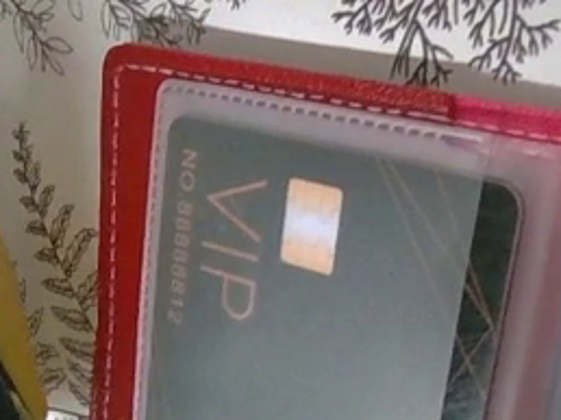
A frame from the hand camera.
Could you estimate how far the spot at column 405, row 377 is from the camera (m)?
0.106 metres
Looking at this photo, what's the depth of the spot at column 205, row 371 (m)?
0.129 metres
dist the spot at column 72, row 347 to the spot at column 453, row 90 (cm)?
8.7 centimetres
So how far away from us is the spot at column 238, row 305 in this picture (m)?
0.124 metres
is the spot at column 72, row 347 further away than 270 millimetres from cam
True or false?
false
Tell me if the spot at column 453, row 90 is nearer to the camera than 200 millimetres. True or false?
true
